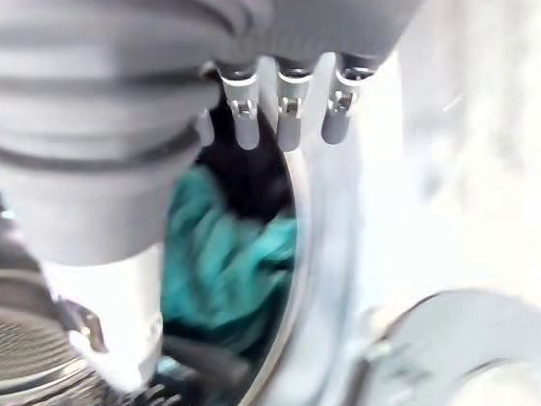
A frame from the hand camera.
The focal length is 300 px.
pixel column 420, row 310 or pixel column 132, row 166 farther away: Pixel column 420, row 310
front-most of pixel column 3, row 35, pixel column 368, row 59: Pixel column 3, row 35
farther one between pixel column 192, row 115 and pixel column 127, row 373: Pixel column 127, row 373
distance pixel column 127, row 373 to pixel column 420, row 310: 25.8 cm
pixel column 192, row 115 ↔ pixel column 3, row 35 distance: 2.8 cm
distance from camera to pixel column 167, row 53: 4.9 cm
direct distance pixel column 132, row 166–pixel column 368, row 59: 8.0 cm
